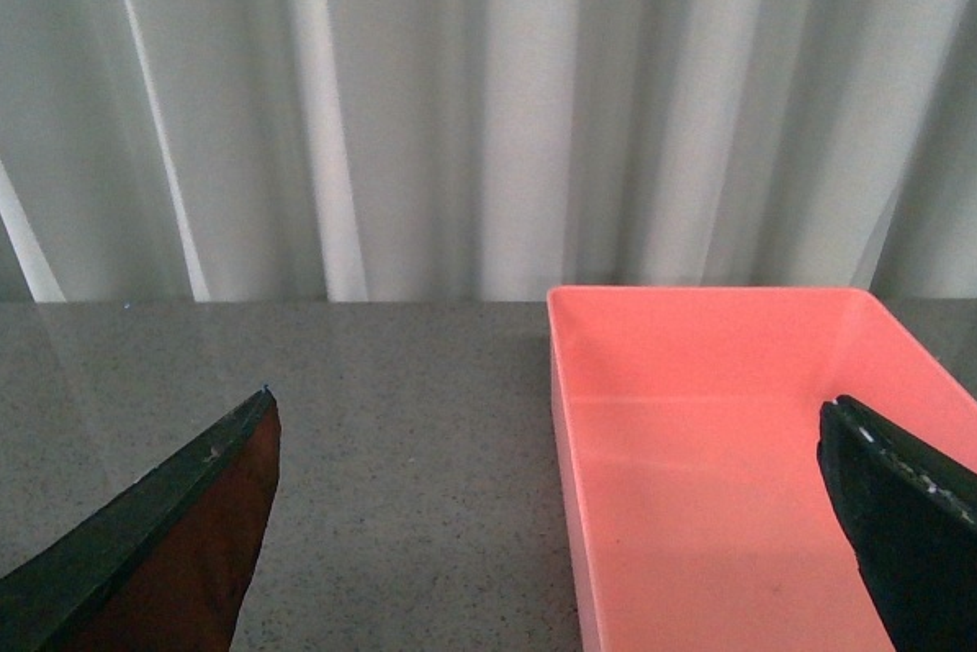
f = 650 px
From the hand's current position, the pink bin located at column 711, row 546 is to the right.
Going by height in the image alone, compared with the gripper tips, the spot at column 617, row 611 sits lower.
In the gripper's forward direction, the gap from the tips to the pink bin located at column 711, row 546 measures 7.6 in.
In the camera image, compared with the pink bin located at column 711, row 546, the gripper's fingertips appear higher.
